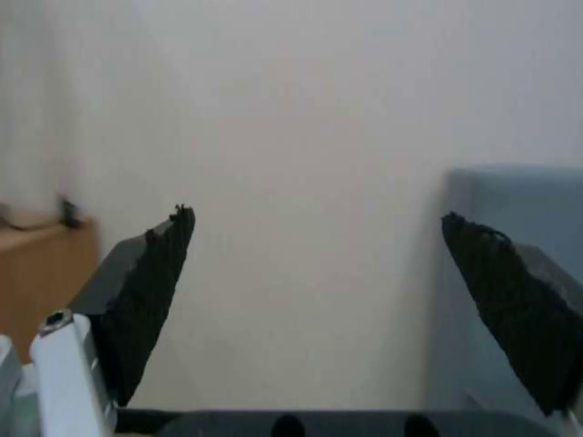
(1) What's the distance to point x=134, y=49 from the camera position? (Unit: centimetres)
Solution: 67.1 centimetres
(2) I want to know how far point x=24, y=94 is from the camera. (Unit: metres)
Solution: 0.678 metres
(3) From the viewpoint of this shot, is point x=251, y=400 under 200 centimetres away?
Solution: yep
